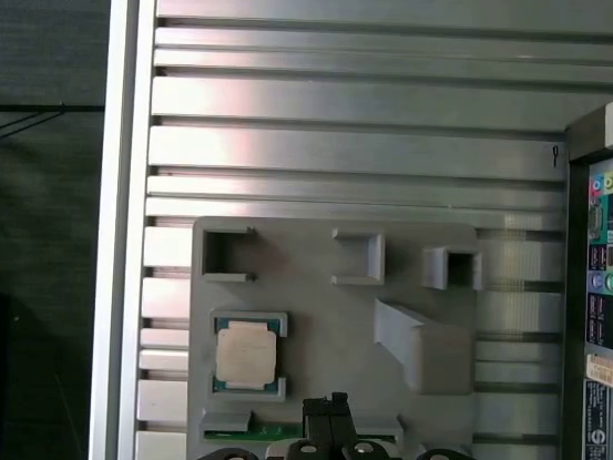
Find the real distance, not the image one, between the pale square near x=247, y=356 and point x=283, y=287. 5.7cm
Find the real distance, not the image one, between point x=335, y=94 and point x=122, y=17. 18.1cm
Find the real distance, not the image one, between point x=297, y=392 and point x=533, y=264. 20.9cm
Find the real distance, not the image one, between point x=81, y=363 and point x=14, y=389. 19.6cm
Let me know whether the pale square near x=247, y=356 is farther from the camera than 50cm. nope
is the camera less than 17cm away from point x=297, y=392 nope
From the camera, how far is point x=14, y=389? 116.1cm
